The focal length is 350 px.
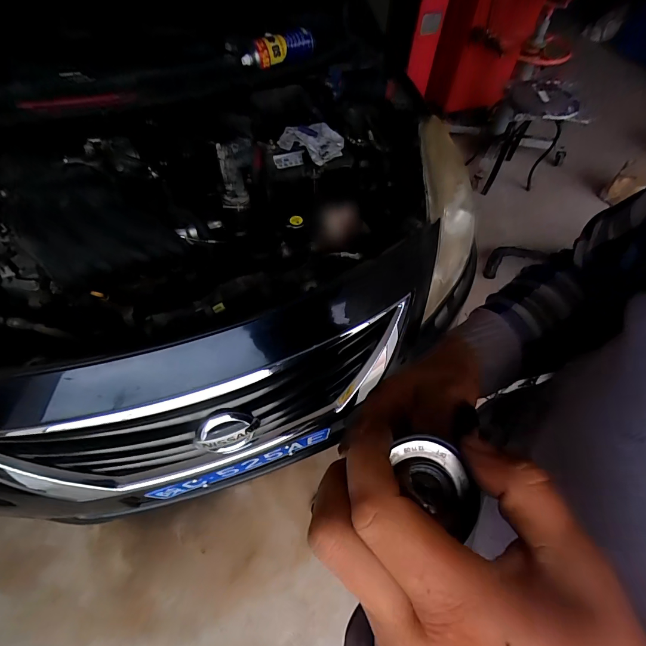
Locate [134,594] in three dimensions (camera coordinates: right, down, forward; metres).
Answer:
(-0.574, 0.828, 1.057)

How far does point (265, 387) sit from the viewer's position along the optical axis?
68.1 centimetres

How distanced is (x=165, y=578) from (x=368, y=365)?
975mm

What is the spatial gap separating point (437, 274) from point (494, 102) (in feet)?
6.420

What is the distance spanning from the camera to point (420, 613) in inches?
4.42

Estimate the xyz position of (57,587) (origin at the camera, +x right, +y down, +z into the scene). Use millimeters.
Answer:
(-798, 796, 1043)

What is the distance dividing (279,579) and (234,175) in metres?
1.167

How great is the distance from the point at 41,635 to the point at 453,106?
2.963m

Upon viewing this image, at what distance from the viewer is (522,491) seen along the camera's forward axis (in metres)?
0.138

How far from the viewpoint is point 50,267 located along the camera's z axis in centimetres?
77.3

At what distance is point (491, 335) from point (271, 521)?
1120 millimetres

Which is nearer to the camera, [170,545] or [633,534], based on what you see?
[633,534]

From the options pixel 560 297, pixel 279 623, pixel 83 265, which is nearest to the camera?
pixel 560 297

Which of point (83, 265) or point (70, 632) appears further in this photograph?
point (70, 632)

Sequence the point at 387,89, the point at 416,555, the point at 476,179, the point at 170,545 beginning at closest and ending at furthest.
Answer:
the point at 416,555 < the point at 387,89 < the point at 170,545 < the point at 476,179

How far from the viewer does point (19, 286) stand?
0.801 meters

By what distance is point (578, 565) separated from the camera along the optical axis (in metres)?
0.124

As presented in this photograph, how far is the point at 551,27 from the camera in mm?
1864

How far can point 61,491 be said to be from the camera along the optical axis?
672 mm

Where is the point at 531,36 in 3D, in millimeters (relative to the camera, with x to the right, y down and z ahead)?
(1101, -1510, 1831)

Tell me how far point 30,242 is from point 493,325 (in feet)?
3.036

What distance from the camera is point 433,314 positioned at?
2.997ft

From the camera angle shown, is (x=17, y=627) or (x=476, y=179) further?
(x=476, y=179)
